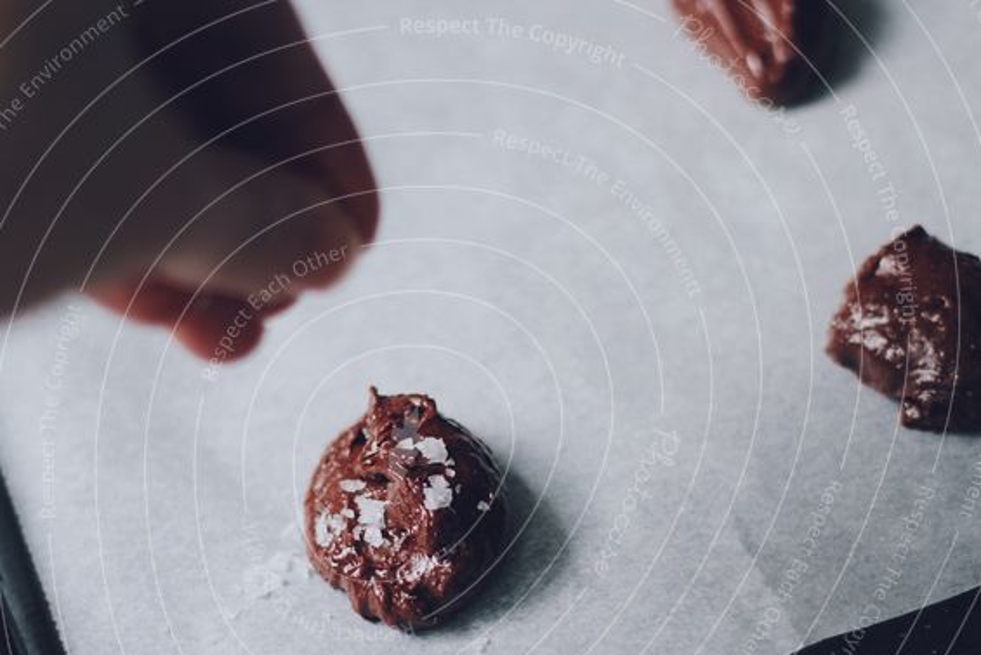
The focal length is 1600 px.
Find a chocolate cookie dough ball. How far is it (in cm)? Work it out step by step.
Location: (405, 513)
Edge pixels: (401, 628), (407, 395)
Span in pixels = sqrt((407 - 401)^2 + (628 - 395)^2) = 233 px
Physical span ≈ 4.0 cm
Distance = focal length * physical span / span in pixels = 1600 * 4.0 / 233 = 27.5 cm
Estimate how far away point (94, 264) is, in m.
0.30
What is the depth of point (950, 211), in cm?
30.1
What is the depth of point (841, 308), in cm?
29.3
